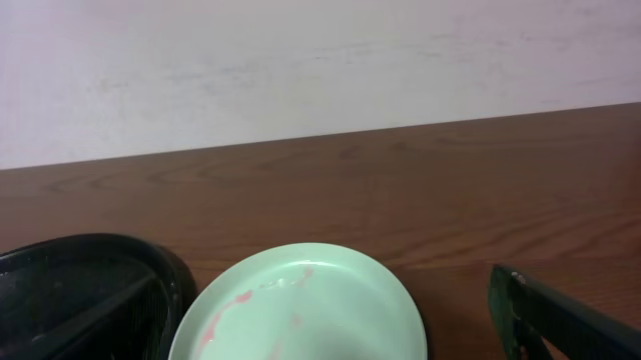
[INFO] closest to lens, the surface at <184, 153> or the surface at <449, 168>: surface at <449, 168>
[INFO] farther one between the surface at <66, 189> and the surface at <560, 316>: surface at <66, 189>
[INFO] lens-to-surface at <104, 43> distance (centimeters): 55.1
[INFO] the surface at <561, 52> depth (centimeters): 53.5
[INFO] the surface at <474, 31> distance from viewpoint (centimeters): 52.4
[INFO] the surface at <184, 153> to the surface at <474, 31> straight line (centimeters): 55.8
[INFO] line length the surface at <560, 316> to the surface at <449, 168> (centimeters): 42.5
